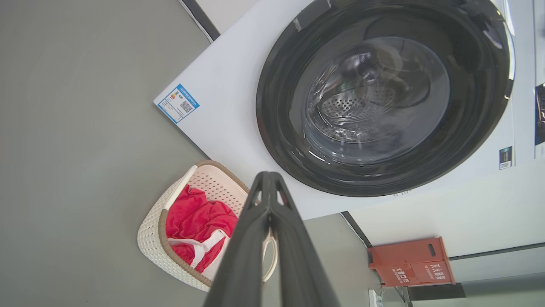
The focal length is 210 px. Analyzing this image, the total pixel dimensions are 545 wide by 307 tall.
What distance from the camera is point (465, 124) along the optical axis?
0.394m

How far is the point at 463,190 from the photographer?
106.1 cm

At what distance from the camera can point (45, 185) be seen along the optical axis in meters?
0.344

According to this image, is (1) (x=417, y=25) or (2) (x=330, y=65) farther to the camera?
(2) (x=330, y=65)

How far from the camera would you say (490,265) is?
1.341 metres

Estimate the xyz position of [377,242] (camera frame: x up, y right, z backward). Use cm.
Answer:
(-69.7, 79.3, -152.1)

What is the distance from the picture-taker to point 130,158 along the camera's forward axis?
474 millimetres

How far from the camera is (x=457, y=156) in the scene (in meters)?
0.432

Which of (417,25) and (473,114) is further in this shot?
(473,114)

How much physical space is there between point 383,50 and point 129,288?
2.161ft

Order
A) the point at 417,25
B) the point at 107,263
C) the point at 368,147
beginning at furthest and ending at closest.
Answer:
the point at 368,147
the point at 107,263
the point at 417,25

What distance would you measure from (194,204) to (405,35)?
55.4cm

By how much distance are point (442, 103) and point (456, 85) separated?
45 millimetres

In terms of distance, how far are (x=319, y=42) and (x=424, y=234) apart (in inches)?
62.08

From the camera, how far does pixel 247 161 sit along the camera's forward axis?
1.976ft

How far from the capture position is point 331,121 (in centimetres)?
50.7

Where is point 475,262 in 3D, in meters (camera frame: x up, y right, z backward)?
(-0.799, 1.436, -1.367)

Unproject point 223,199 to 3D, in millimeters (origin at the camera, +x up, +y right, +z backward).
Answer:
(-134, -124, -542)

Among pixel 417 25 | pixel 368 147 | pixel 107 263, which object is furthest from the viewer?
pixel 368 147

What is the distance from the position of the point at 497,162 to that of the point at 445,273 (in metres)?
1.206

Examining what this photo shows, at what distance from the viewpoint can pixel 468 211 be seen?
1139 millimetres

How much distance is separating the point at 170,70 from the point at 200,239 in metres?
0.531

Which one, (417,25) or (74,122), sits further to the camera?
(74,122)
